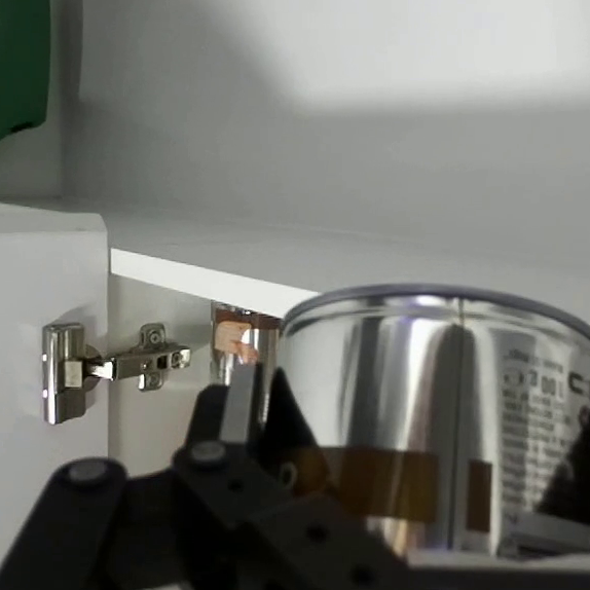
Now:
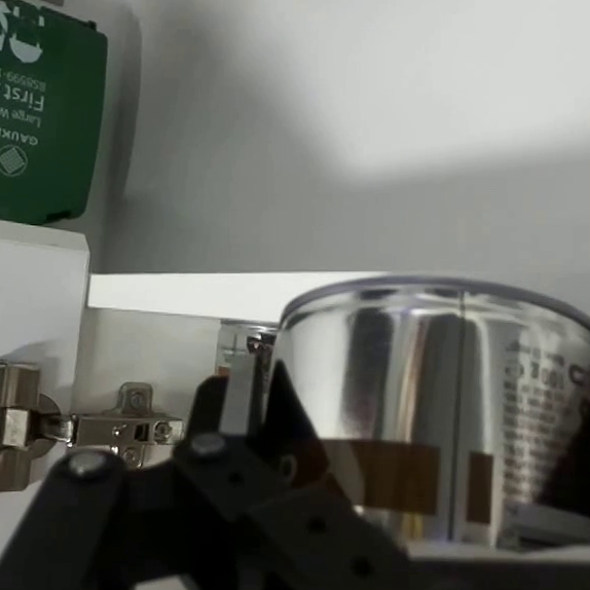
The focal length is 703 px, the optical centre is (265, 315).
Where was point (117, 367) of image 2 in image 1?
[137, 314]
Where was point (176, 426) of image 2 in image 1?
[186, 355]
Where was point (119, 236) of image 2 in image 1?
[78, 137]
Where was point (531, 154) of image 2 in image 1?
[454, 101]
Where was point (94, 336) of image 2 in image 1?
[118, 293]
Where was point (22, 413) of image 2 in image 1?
[76, 363]
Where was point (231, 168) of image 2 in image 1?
[187, 82]
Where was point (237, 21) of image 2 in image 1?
out of view
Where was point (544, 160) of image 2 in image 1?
[463, 108]
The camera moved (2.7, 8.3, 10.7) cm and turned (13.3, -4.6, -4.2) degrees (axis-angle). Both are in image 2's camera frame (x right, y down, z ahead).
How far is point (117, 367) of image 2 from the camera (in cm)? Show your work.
In image 1: (137, 314)
Lens distortion: small
Without the rotation = (137, 314) rotated by (-13.3, 4.6, 4.2) degrees = (187, 472)
Disparity in y = 472 − 367 = 105 px
Pixels from centre = 472 − 315 = 157 px
Depth = (focal length × move down − pixels from centre × move ahead) ÷ disparity = (703 × 8.3 − 157 × 10.7) ÷ 105 = (5834.9 − 1679.9) ÷ 105 = 4155 ÷ 105 = 39.6 cm
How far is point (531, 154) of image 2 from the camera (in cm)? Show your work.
In image 1: (454, 101)
Lens distortion: small
Without the rotation = (454, 101) rotated by (-13.3, 4.6, 4.2) degrees = (516, 283)
Disparity in y = 283 − 154 = 129 px
Pixels from centre = 283 − 315 = -32 px
Depth = (focal length × move down − pixels from centre × move ahead) ÷ disparity = (703 × 8.3 − (-32) × 10.7) ÷ 129 = (5834.9 − (-342.4)) ÷ 129 = 6177.3 ÷ 129 = 47.9 cm
